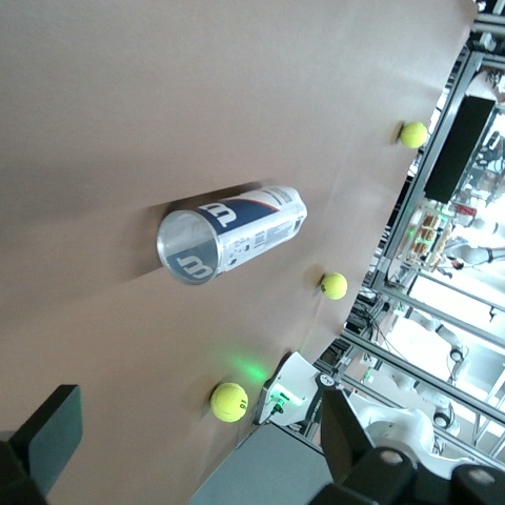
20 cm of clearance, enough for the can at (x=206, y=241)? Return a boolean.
true

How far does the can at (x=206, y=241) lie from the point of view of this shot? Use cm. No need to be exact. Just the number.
40

